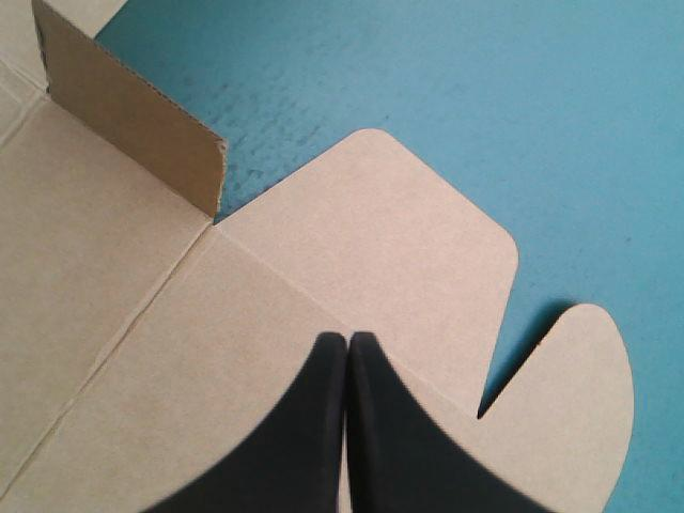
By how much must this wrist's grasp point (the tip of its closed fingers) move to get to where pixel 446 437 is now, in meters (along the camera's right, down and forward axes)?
(0.014, -0.002, -0.044)

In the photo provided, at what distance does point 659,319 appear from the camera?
0.336 metres

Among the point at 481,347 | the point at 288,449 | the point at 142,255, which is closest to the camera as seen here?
the point at 288,449

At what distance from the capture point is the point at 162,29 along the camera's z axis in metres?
0.265

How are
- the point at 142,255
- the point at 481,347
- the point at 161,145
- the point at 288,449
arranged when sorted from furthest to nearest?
the point at 481,347
the point at 142,255
the point at 161,145
the point at 288,449

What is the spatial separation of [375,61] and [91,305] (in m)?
0.194

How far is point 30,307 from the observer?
0.830 feet

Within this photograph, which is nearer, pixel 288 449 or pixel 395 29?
pixel 288 449

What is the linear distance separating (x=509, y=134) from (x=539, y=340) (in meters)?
0.124

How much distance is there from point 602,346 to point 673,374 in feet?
0.186

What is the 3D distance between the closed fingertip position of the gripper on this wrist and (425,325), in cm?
18.5

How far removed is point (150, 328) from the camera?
0.871 feet

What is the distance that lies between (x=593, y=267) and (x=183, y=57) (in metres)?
0.265

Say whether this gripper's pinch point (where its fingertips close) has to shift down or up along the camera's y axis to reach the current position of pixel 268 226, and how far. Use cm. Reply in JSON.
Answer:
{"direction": "up", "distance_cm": 3.5}

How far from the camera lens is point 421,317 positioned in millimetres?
299

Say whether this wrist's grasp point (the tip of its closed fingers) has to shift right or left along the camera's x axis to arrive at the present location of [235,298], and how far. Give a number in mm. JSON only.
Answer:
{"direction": "left", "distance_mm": 56}

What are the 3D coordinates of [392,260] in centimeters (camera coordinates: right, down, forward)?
(2.9, 1.6, 29.5)

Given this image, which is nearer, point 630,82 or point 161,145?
point 161,145

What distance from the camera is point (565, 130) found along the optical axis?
0.321m

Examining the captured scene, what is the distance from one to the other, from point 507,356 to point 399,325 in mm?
70

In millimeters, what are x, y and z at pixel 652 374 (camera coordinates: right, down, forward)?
(196, 90, 335)

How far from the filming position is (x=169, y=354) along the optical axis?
26.8 cm

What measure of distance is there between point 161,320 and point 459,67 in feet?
0.699

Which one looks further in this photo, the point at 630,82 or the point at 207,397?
the point at 630,82

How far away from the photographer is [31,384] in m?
0.253

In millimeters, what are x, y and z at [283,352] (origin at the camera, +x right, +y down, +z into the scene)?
(-30, 64, 281)

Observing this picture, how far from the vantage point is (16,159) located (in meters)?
0.250
